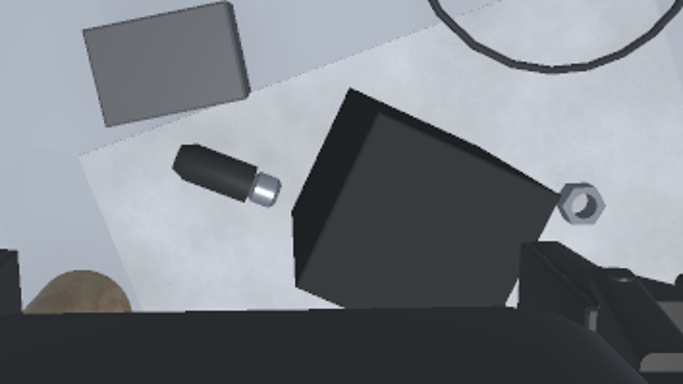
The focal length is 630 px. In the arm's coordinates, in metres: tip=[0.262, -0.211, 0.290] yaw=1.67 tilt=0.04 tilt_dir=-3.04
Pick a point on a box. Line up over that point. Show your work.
Box: pixel (411, 215)
Where the gripper would land: (278, 133)
Error right in the image ≈ 0.048 m
Error up in the image ≈ -0.014 m
Image right, in the arm's axes = (cos(yaw), sin(yaw)) = (cos(1.67), sin(1.67)) = (-0.099, 0.995)
Image up, in the arm's axes = (-sin(yaw), cos(yaw)) = (-0.995, -0.099)
Move = error right * image right + error up * image up = 0.048 * (-0.099, 0.995) + (-0.014) * (-0.995, -0.099) = (0.009, 0.049) m
New position = tip + move = (0.262, -0.211) + (0.009, 0.049) = (0.271, -0.162) m
Distance to move = sqrt(0.009^2 + 0.049^2) = 0.050 m
Lined up to begin with (within 0.02 m)? 0.050 >= 0.02, so no
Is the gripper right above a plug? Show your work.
Plug: pixel (226, 174)
Where the gripper would land: (278, 133)
Error right in the image ≈ -0.025 m
Error up in the image ≈ -0.017 m
Image right, in the arm's axes = (cos(yaw), sin(yaw)) = (cos(1.67), sin(1.67)) = (-0.099, 0.995)
Image up, in the arm's axes = (-sin(yaw), cos(yaw)) = (-0.995, -0.099)
Move = error right * image right + error up * image up = -0.025 * (-0.099, 0.995) + (-0.017) * (-0.995, -0.099) = (0.019, -0.023) m
New position = tip + move = (0.262, -0.211) + (0.019, -0.023) = (0.281, -0.234) m
Distance to move = sqrt(0.019^2 + (-0.023)^2) = 0.030 m
Lined up (within 0.02 m)? 0.030 >= 0.02, so no
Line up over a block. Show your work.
Block: pixel (166, 62)
Where the gripper would land: (278, 133)
Error right in the image ≈ -0.048 m
Error up in the image ≈ 0.038 m
Image right, in the arm's axes = (cos(yaw), sin(yaw)) = (cos(1.67), sin(1.67)) = (-0.099, 0.995)
Image up, in the arm's axes = (-sin(yaw), cos(yaw)) = (-0.995, -0.099)
Move = error right * image right + error up * image up = -0.048 * (-0.099, 0.995) + 0.038 * (-0.995, -0.099) = (-0.033, -0.052) m
New position = tip + move = (0.262, -0.211) + (-0.033, -0.052) = (0.229, -0.263) m
Distance to move = sqrt((-0.033)^2 + (-0.052)^2) = 0.062 m
Lined up to begin with (within 0.02 m)? 0.062 >= 0.02, so no
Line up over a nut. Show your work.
Nut: pixel (591, 207)
Where the gripper would land: (278, 133)
Error right in the image ≈ 0.159 m
Error up in the image ≈ -0.038 m
Image right, in the arm's axes = (cos(yaw), sin(yaw)) = (cos(1.67), sin(1.67)) = (-0.099, 0.995)
Image up, in the arm's axes = (-sin(yaw), cos(yaw)) = (-0.995, -0.099)
Move = error right * image right + error up * image up = 0.159 * (-0.099, 0.995) + (-0.038) * (-0.995, -0.099) = (0.022, 0.162) m
New position = tip + move = (0.262, -0.211) + (0.022, 0.162) = (0.284, -0.049) m
Distance to move = sqrt(0.022^2 + 0.162^2) = 0.163 m
Lined up to begin with (within 0.02 m)? 0.163 >= 0.02, so no
